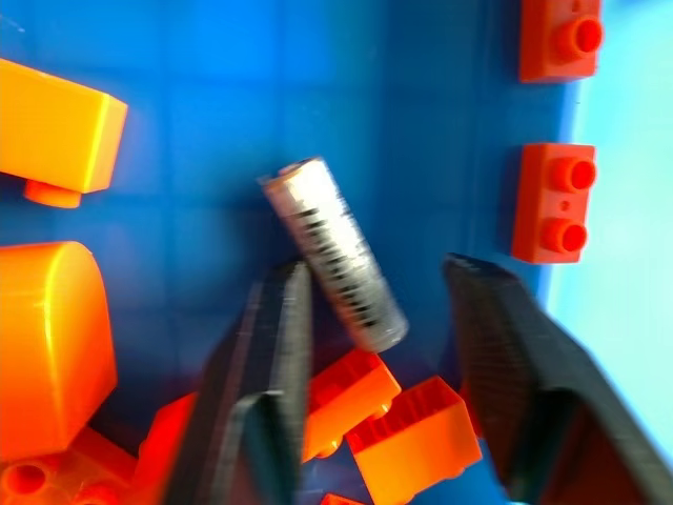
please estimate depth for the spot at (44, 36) 3.4 inches
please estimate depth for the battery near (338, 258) 3.7 inches
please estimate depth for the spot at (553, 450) 2.5 inches
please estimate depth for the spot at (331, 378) 4.2 inches
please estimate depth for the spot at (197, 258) 4.0 inches
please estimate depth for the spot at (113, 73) 3.5 inches
